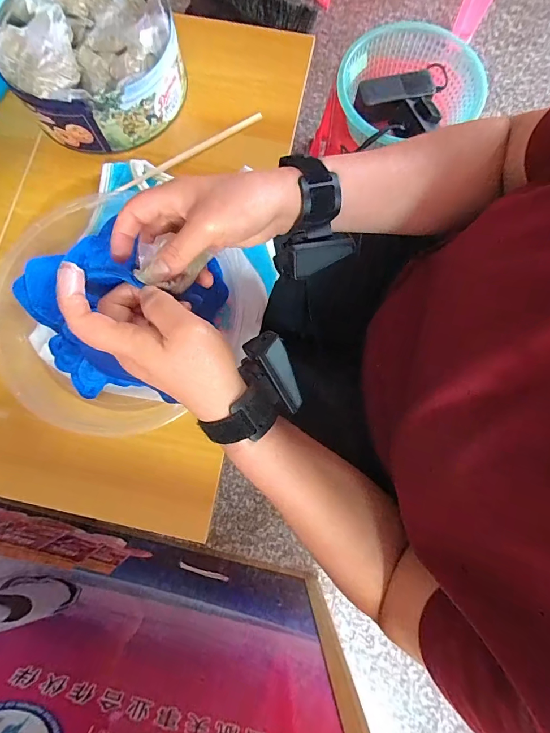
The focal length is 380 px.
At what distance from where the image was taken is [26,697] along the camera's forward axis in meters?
0.360

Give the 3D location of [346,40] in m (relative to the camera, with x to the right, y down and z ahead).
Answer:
(0.194, -0.892, 0.972)

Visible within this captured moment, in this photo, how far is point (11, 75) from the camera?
0.351m

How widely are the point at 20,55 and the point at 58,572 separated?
0.652 meters

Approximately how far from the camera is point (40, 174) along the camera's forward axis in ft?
1.372

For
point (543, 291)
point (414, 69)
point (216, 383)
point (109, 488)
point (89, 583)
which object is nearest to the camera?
point (543, 291)

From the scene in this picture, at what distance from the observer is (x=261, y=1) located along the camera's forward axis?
0.681 metres

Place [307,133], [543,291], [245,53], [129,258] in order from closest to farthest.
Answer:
[543,291]
[129,258]
[245,53]
[307,133]

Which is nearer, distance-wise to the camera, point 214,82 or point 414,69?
point 214,82

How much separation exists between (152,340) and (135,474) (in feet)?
0.575

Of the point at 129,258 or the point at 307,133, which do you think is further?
the point at 307,133

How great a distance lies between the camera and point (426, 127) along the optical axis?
587 millimetres

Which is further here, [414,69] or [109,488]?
[414,69]

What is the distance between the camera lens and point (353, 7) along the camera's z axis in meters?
0.975

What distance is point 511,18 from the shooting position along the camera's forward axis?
0.968 meters

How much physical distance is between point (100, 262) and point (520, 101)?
45.51 inches

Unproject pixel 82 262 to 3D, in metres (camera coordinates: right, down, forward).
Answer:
(-0.193, -0.107, 0.371)

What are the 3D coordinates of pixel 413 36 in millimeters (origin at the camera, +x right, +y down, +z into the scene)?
(234, -564, 608)

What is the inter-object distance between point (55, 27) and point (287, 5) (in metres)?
0.535

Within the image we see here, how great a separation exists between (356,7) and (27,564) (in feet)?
4.776

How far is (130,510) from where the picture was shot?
0.366 m

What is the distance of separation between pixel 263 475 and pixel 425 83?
0.735 metres

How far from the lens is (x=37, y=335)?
0.382m
